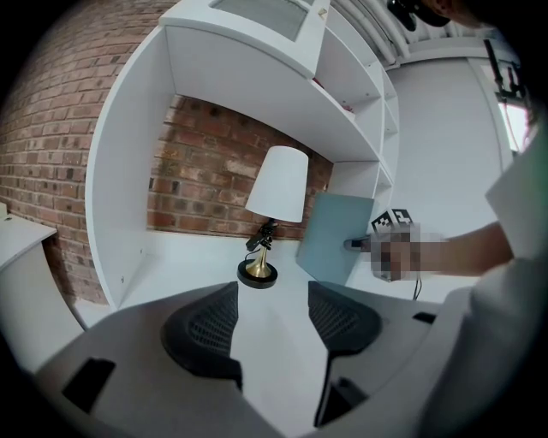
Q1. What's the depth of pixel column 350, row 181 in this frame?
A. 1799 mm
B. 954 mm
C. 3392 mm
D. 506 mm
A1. D

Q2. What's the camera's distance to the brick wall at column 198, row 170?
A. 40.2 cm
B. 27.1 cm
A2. A

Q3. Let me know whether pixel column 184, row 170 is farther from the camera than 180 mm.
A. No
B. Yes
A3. B

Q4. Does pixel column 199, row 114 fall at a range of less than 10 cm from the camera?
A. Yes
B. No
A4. B

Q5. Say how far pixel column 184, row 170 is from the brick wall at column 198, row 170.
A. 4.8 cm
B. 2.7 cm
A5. A

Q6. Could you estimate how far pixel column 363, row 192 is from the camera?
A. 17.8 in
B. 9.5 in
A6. A

